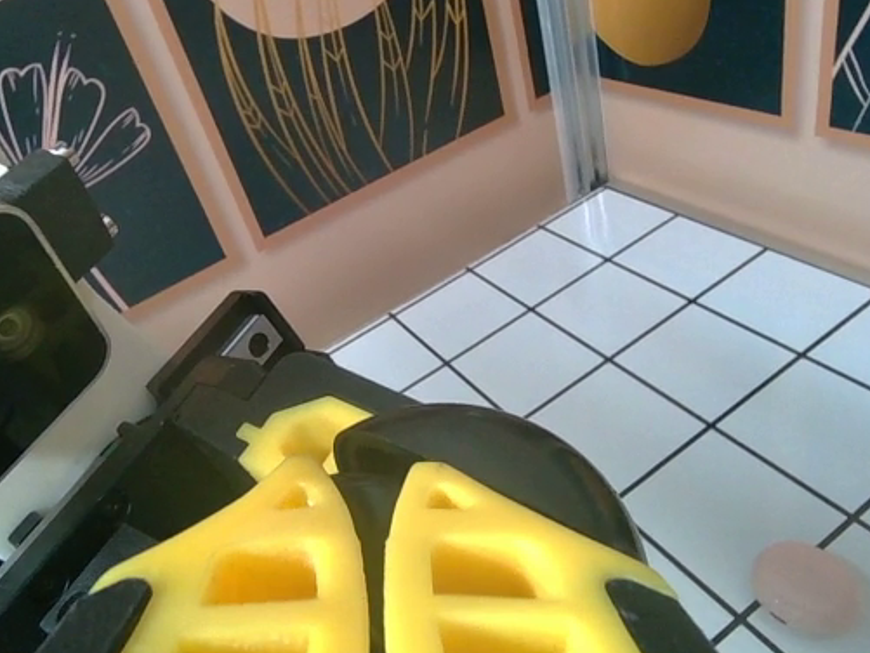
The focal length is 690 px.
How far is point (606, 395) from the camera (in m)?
0.547
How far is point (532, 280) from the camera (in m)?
0.693
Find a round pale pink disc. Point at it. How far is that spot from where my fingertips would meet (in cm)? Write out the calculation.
Where the fingertips would meet: pixel (375, 508), depth ≈ 9.3 cm
Round pale pink disc: pixel (806, 586), depth ≈ 37.9 cm
Forward = object depth − fingertip depth = 37.9 − 9.3 = 28.6 cm
Right of the fingertips ≈ 24.7 cm
Down from the fingertips ≈ 15.0 cm
Straight-line distance = √(forward² + right² + down²) = √(28.6² + 24.7² + 15.0²) = 40.7 cm
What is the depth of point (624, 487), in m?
0.476
